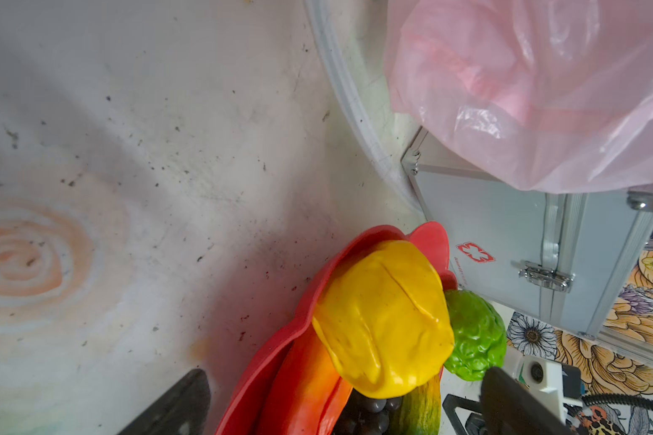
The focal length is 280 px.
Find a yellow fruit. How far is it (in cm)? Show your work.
Location: (383, 319)
Edge pixels: (347, 269), (431, 379)
Span in the image = sqrt((431 - 347)^2 + (379 - 269)^2) = 138 px
Actual span ≈ 6.5 cm
Distance from the camera = focal length * actual span / span in the image = 280 * 6.5 / 138 = 13.2 cm
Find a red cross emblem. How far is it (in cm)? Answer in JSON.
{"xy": [475, 252], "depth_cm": 29.3}
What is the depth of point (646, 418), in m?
0.687
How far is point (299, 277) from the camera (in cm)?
18.7
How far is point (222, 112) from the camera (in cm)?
13.1
